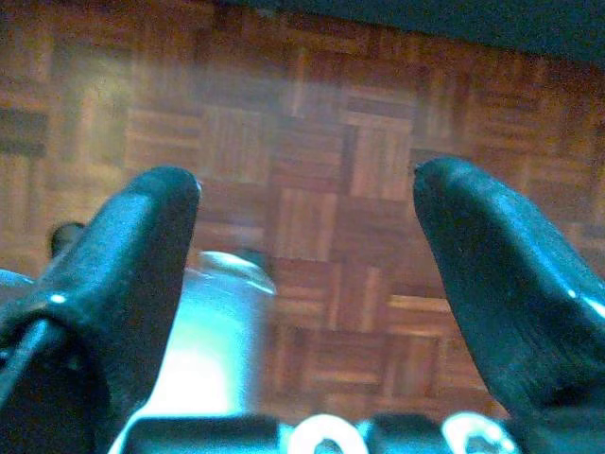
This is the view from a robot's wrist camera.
Prompt: In terms of distance to the camera, which is greater: the point at (370, 283) or the point at (528, 346)?
Response: the point at (370, 283)

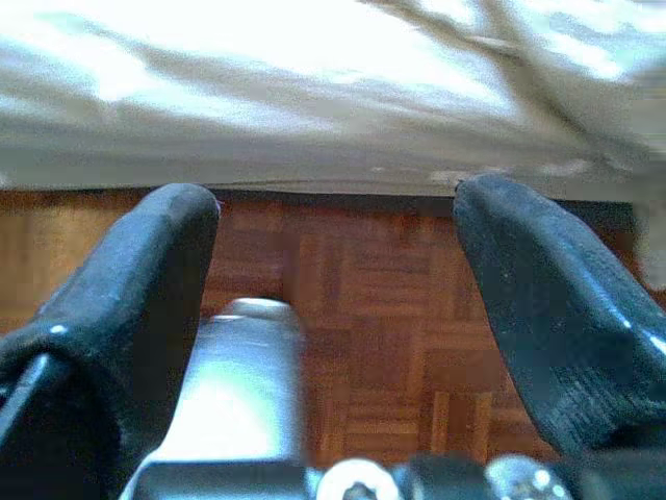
Prompt: In terms of distance to the camera, which is greater: the point at (204, 233) or the point at (561, 398)?
Response: the point at (204, 233)

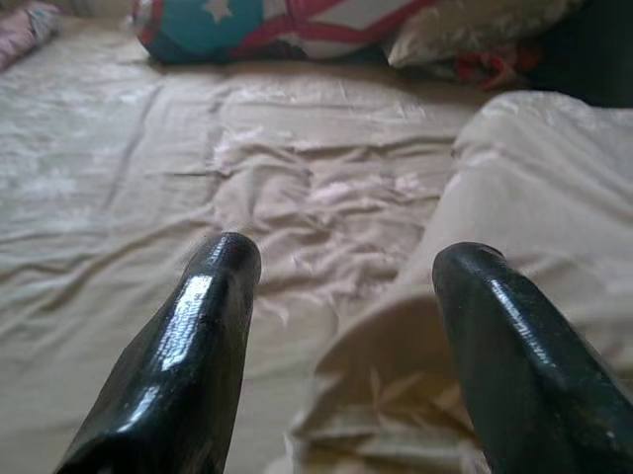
Prompt: In terms of distance to the camera, which is greater: the point at (424, 378) or the point at (216, 251)?
Response: the point at (424, 378)

